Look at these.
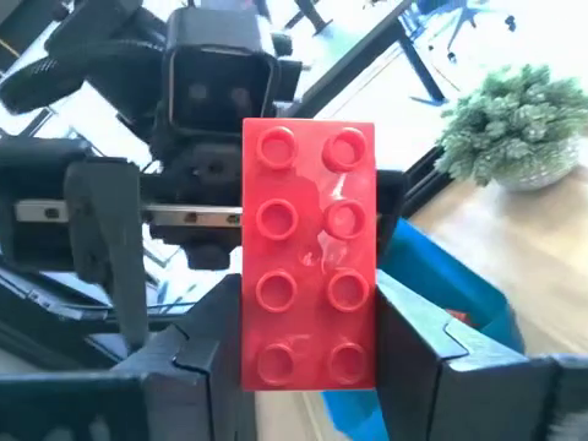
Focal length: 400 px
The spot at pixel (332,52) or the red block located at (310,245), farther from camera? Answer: the spot at pixel (332,52)
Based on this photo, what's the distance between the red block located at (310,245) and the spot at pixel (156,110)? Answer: 4.3 inches
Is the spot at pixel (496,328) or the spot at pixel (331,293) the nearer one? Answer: the spot at pixel (331,293)
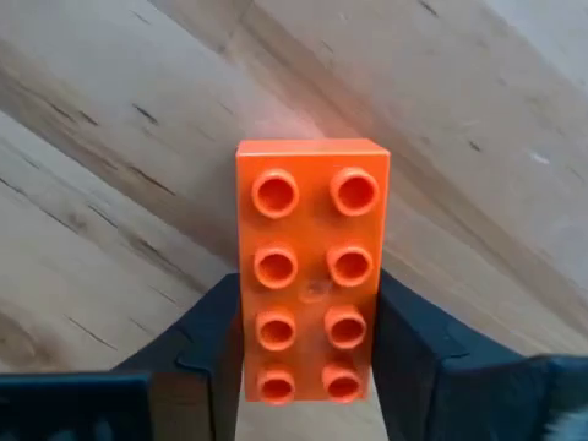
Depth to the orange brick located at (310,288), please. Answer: 3.5 inches
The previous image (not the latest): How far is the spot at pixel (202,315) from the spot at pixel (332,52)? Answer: 40.0 inches
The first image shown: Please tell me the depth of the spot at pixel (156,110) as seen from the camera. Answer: 6.6 inches
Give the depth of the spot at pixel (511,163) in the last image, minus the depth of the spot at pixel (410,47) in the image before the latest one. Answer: -33.4 inches
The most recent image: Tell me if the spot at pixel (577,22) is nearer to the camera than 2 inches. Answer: no
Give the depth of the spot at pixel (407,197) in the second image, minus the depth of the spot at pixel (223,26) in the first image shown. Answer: -2.6 inches
